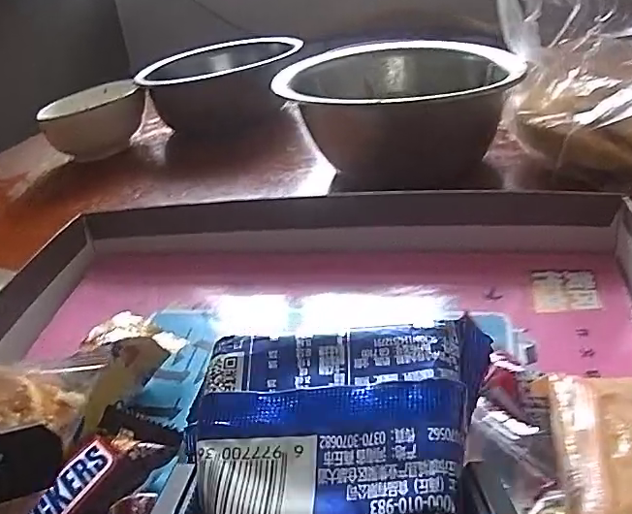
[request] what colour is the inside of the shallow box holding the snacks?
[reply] The inside of the box is mostly pink.
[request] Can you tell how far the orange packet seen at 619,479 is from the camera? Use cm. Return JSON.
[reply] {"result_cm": 11.3}
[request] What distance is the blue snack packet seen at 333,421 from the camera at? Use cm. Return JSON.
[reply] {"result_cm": 10.9}
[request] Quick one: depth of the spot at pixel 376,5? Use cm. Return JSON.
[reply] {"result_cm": 125.2}
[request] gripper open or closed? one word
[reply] open
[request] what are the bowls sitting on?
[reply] a shiny reddish-brown table
